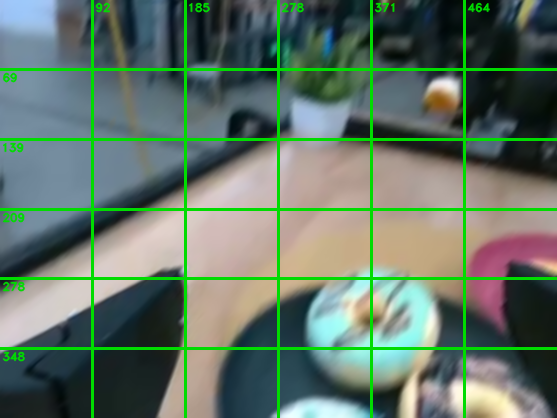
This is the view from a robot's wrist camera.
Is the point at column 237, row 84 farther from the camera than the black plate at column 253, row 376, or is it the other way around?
the point at column 237, row 84
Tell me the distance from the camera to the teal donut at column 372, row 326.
~0.9 ft
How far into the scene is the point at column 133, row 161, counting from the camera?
~9.7 ft
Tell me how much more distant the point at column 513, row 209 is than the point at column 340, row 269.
~0.5 ft
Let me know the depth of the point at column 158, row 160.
~9.9 ft
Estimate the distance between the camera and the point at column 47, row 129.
~11.2 ft
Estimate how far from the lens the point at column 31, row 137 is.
~10.6 ft
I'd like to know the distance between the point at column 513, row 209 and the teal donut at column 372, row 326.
~1.2 ft
